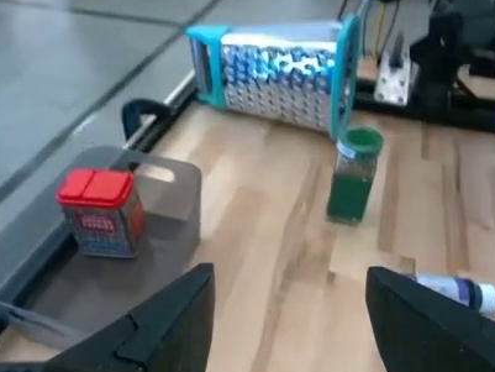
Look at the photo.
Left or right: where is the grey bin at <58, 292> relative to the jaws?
left
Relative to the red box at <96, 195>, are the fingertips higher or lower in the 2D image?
lower
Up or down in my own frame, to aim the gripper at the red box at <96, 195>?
down
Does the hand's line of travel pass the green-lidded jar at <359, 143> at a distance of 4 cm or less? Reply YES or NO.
NO
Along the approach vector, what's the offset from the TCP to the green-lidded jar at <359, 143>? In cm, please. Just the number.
30.3
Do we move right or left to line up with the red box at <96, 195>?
left
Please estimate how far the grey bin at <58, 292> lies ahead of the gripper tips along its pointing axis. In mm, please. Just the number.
247
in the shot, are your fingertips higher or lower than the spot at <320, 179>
lower
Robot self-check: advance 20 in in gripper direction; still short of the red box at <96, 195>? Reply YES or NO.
NO
